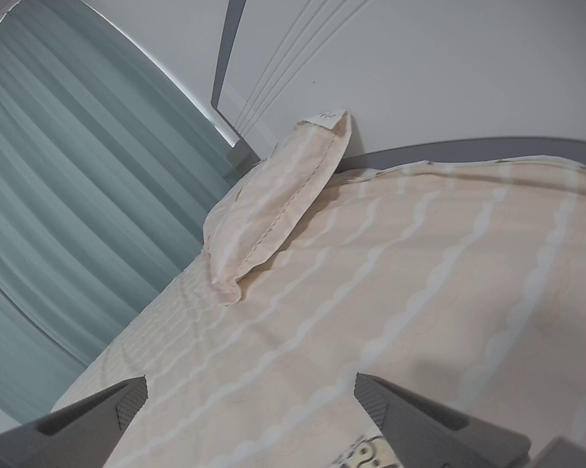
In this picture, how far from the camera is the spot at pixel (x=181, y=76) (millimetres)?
895 millimetres.
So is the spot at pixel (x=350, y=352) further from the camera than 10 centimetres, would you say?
Yes.
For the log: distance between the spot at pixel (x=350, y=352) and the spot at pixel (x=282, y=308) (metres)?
0.120 metres.
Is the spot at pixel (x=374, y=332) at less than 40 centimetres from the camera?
Yes.
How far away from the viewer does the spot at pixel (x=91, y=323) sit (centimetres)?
95.2 centimetres.
